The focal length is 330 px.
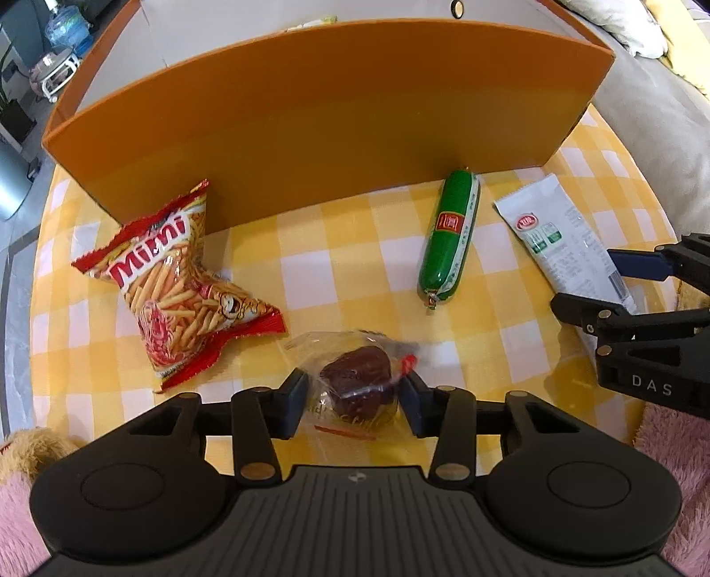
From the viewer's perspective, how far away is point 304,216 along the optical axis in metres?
0.194

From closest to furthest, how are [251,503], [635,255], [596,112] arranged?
1. [251,503]
2. [635,255]
3. [596,112]

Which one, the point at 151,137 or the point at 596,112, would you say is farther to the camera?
the point at 596,112

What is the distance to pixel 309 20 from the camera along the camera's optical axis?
23.7 centimetres

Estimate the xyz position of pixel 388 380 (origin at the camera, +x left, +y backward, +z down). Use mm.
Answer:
(-12, -128, 33)

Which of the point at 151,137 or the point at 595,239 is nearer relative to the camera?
the point at 151,137

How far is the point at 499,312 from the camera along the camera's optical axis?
0.587 ft

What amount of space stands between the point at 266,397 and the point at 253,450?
3.5 cm

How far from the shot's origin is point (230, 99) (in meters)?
0.106

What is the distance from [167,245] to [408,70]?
0.128m

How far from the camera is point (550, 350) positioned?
0.172 m

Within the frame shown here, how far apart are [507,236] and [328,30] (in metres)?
0.159

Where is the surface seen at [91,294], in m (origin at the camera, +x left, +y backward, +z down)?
(0.184, -0.176, -0.001)

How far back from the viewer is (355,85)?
0.387ft

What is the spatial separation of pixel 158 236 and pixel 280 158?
0.069 metres

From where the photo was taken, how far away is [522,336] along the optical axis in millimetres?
175

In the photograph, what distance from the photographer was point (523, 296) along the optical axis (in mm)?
182

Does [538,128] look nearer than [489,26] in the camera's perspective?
No

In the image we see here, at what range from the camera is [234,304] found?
149 mm

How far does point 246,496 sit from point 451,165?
0.657 feet

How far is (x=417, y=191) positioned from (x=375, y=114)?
72 mm

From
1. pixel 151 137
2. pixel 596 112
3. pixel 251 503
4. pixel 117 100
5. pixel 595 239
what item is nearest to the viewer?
pixel 251 503

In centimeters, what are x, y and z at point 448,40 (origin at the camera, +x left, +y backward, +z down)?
(-3.7, -10.2, -10.4)
